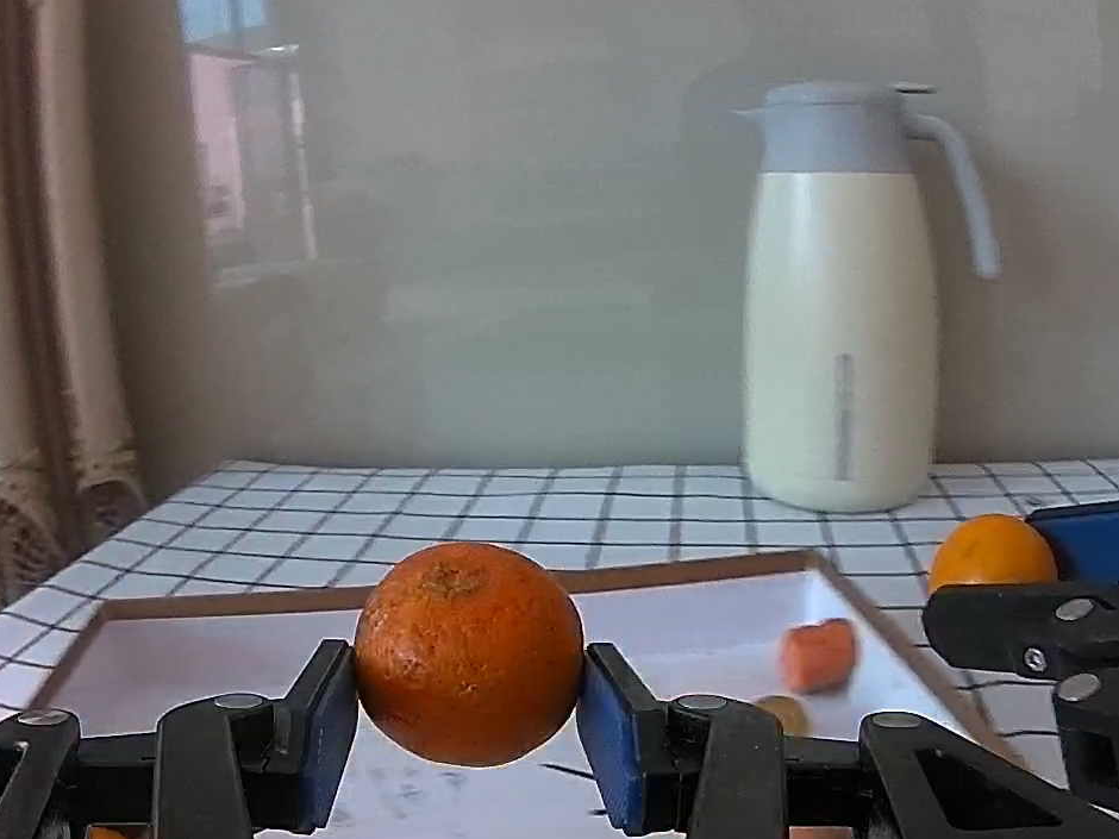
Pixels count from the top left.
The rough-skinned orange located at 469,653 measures 4 cm across.
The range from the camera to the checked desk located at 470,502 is 63 cm.
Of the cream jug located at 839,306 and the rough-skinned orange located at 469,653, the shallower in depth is the rough-skinned orange.
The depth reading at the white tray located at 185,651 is 39 cm.
